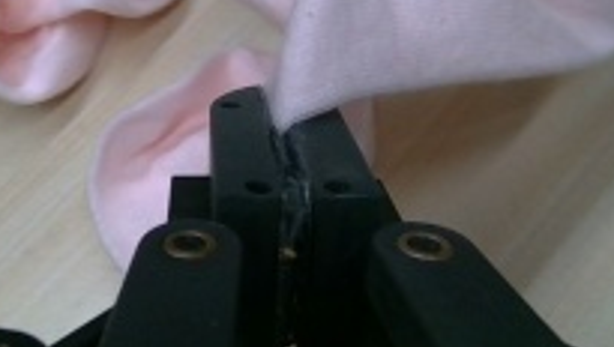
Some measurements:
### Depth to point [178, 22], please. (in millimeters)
Roughly 180 millimeters.

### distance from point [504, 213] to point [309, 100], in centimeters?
Roughly 7.1 centimeters.

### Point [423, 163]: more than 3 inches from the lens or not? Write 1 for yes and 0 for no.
1

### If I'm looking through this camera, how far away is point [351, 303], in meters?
Roughly 0.082 meters.

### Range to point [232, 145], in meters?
Roughly 0.090 meters.

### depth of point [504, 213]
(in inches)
Roughly 5.8 inches.

